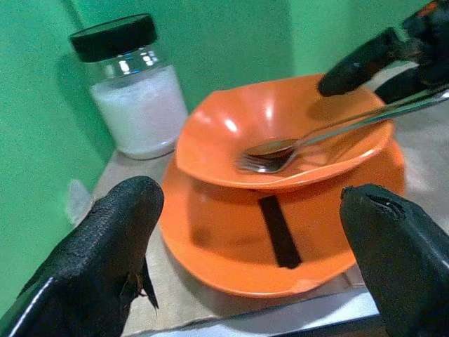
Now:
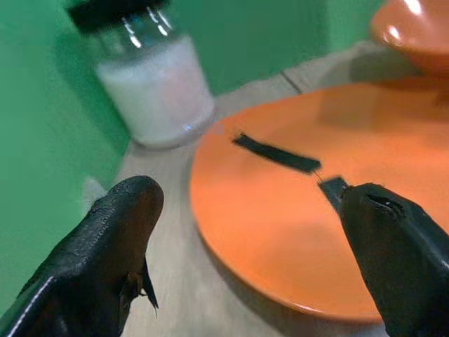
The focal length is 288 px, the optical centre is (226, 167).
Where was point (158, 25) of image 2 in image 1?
[146, 56]
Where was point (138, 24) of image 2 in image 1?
[129, 56]
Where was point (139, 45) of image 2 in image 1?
[128, 73]
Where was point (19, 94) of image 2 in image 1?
[23, 107]
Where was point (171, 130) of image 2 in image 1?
[151, 145]
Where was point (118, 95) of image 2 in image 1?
[107, 111]
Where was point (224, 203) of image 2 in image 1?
[185, 209]
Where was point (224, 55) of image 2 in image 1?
[205, 82]
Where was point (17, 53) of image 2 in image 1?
[25, 73]
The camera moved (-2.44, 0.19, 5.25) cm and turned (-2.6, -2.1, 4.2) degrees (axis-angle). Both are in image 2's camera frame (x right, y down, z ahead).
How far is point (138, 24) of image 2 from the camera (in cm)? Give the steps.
Same point in image 1: (129, 56)
Lens distortion: small
Corrected for the turn = (129, 56) rotated by (2.6, 2.1, -4.2) degrees = (131, 49)
Shift in y = 49 - 24 = 25 px
Pixels from centre = 49 - 167 = -118 px
Depth = (focal length · move down - pixels from centre · move ahead) / shift = (288 · 0.19 - (-118) · 5.25) / 25 = (54.72 - (-619.5)) / 25 = 674.22 / 25 = 27.0 cm
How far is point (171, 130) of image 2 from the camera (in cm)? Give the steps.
Same point in image 1: (151, 145)
Lens distortion: small
Corrected for the turn = (151, 145) rotated by (2.6, 2.1, -4.2) degrees = (160, 137)
Shift in x = 160 - 171 = -11 px
Pixels from centre = 160 - 226 = -66 px
Depth = (focal length · move right - pixels from centre · move ahead) / shift = (288 · (-2.44) - (-66) · 5.25) / (-11) = (-702.72 - (-346.5)) / (-11) = -356.22 / (-11) = 32.4 cm
